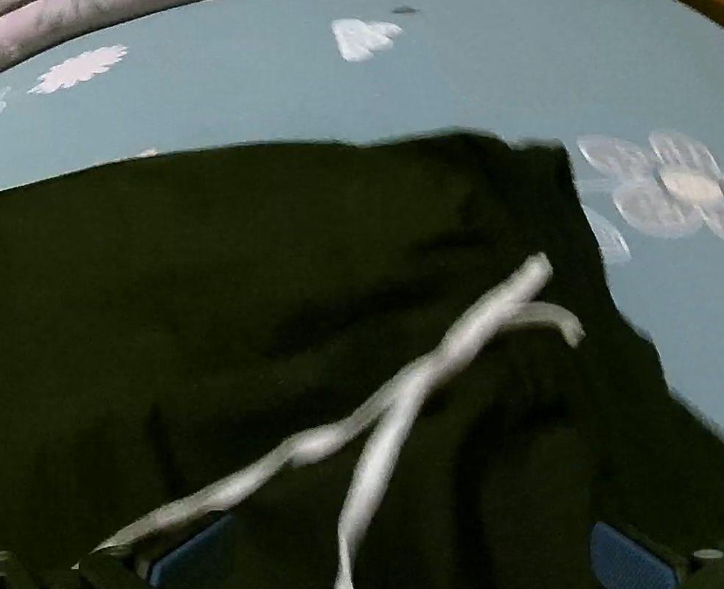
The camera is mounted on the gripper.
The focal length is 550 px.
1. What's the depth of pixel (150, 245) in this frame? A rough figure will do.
32 cm
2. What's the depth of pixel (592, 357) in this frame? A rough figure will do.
21 cm
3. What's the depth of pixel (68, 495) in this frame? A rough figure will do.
21 cm
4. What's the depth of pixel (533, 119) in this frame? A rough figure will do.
40 cm
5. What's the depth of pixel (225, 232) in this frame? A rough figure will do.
31 cm
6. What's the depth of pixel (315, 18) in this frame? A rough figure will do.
61 cm
